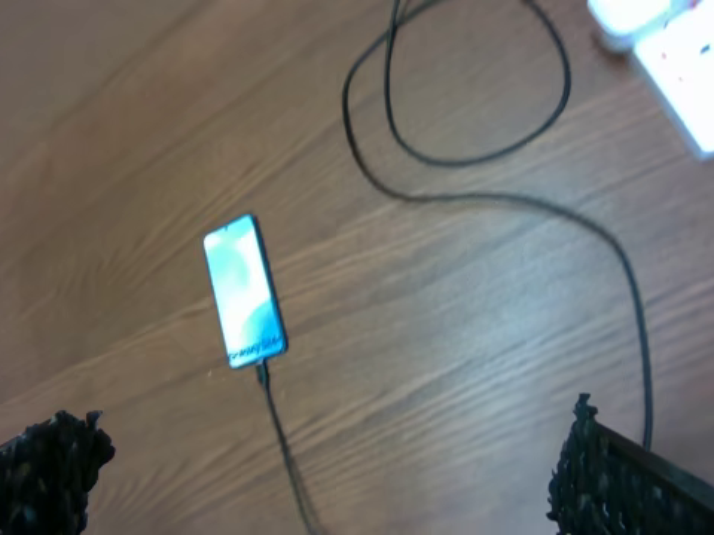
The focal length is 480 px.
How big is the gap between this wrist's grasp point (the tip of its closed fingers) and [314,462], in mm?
409

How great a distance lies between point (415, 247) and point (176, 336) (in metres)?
0.307

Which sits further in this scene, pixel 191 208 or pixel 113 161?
pixel 113 161

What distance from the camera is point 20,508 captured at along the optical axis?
0.071 m

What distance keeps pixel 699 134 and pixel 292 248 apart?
14.15 inches

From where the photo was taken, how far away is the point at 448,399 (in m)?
0.428

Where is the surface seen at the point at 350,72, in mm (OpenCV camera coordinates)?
(-8, -207, 509)

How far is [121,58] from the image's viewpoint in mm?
658

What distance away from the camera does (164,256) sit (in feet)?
1.929

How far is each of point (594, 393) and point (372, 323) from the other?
0.193 m

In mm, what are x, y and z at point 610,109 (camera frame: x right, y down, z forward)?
(207, -130, 404)

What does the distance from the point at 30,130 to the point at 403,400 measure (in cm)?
70.3

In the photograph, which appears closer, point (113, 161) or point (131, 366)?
point (131, 366)

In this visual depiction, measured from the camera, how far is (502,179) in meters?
0.432

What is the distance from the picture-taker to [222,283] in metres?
0.539

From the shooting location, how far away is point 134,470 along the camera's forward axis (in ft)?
1.848

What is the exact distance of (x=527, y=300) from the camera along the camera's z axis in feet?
1.351

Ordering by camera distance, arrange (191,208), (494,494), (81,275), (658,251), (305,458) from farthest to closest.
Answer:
(81,275)
(191,208)
(305,458)
(494,494)
(658,251)

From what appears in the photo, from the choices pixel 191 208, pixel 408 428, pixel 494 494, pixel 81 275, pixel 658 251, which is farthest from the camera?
pixel 81 275

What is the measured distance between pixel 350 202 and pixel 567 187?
0.199 metres

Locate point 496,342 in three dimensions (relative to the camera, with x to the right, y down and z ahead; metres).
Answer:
(0.118, 0.064, 0.418)

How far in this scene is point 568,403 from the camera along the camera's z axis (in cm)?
39.0

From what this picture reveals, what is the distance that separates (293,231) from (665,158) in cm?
33.6

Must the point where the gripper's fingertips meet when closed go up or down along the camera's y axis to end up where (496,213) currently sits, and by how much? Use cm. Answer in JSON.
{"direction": "up", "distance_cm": 8.2}

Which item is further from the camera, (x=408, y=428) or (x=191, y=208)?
(x=191, y=208)

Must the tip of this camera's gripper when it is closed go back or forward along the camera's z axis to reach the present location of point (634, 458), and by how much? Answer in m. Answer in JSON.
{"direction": "back", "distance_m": 0.018}

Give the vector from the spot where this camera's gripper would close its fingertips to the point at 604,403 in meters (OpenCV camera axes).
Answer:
(0.195, 0.070, 0.285)
